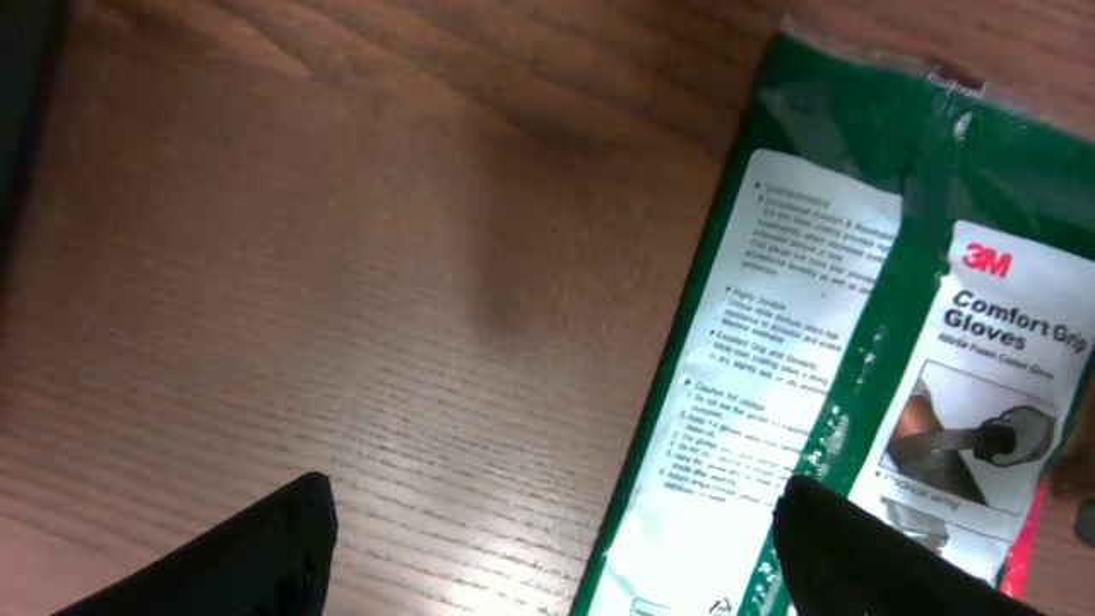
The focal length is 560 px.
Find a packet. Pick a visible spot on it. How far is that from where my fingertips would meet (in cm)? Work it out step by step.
Where the fingertips would meet: pixel (546, 505), depth: about 9.5 cm
Packet: pixel (876, 368), depth: about 17.9 cm
Forward = object depth - fingertip depth = 17.9 - 9.5 = 8.4 cm
Right of the fingertips: about 10.6 cm
Down from the fingertips: about -1.4 cm
Straight-line distance = sqrt(forward^2 + right^2 + down^2) = sqrt(8.4^2 + 10.6^2 + (-1.4)^2) = 13.6 cm
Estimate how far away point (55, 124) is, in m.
0.185
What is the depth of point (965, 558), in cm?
18.3
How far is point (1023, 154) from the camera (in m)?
0.176
